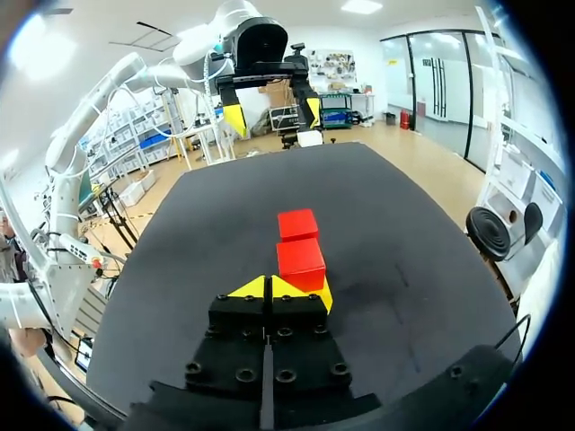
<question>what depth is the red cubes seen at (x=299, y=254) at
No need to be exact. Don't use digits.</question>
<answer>Thirteen centimetres</answer>
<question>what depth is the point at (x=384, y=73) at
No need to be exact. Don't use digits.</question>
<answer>Three hundred twenty-one centimetres</answer>
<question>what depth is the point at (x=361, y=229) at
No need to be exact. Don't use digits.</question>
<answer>Twenty-nine centimetres</answer>
